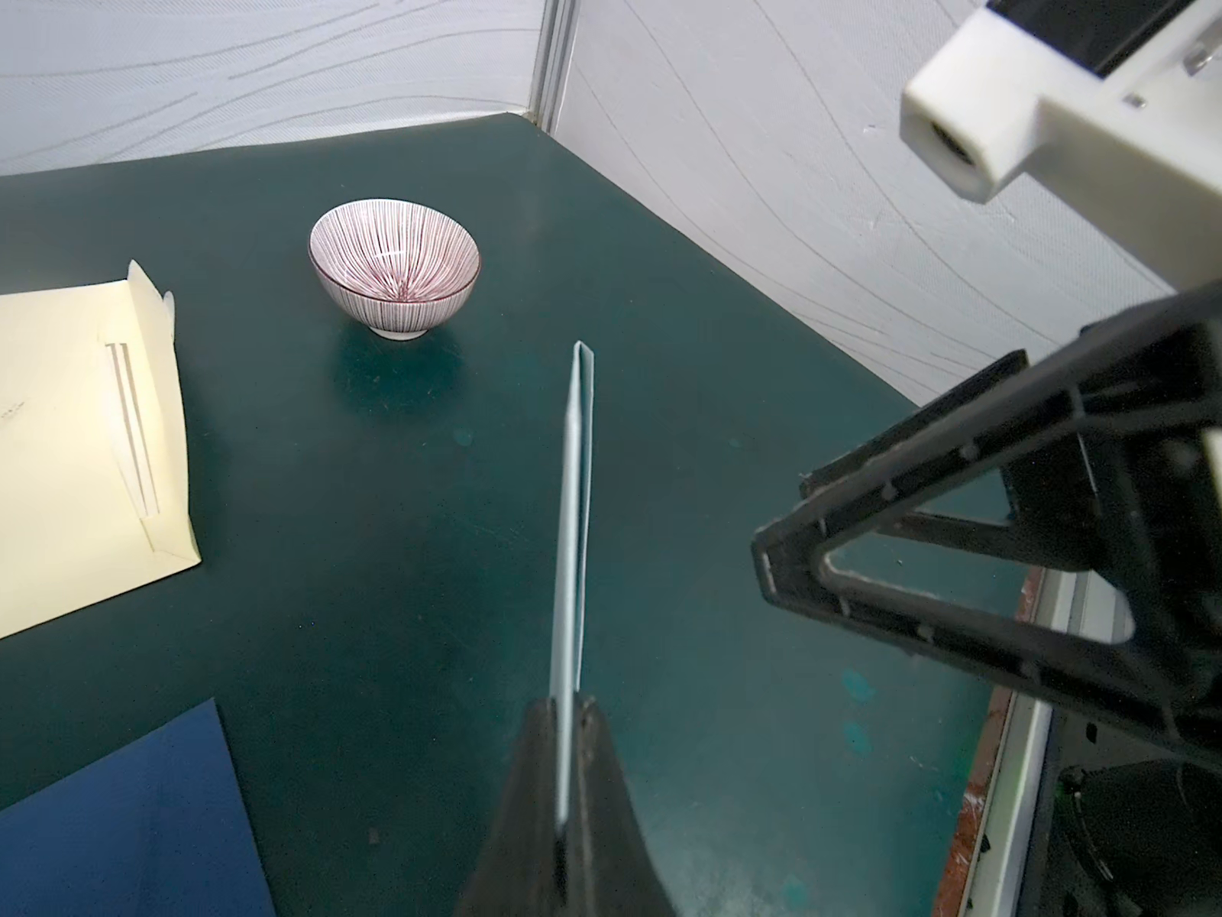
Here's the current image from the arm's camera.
Q: the bowl near x=394, y=256, width
Tell me briefly.
A: Maybe 115 mm.
Q: So which is further, the bowl near x=394, y=256 or the envelope near x=37, y=447? Answer in a sentence.
A: That would be the bowl.
